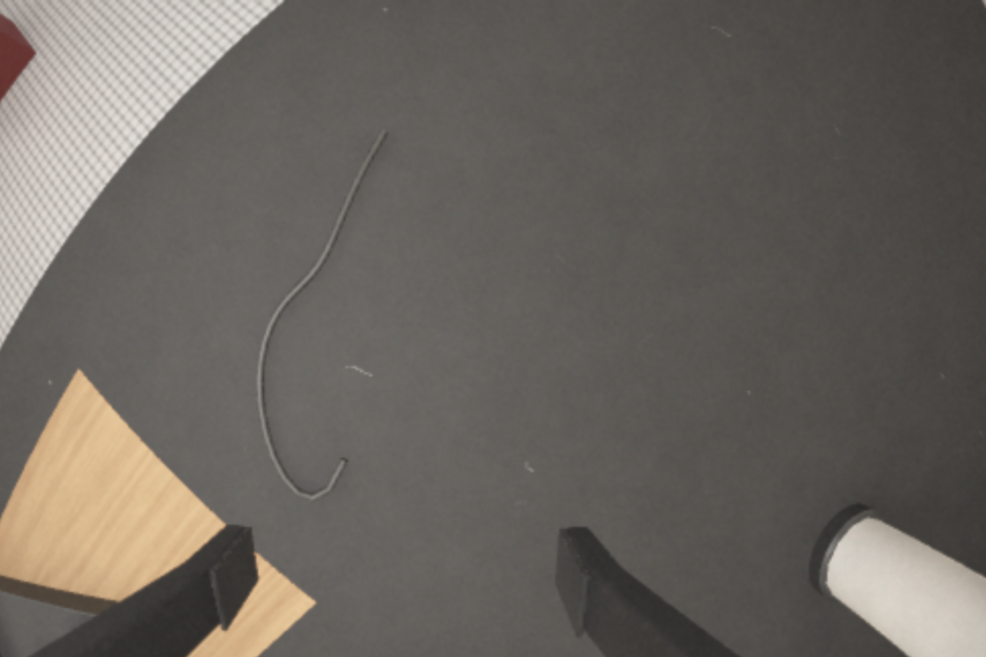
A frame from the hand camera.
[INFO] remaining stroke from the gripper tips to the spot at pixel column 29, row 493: 8.2 inches
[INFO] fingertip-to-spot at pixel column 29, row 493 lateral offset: 13.7 inches to the left
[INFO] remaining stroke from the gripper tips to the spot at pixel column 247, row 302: 8.3 inches
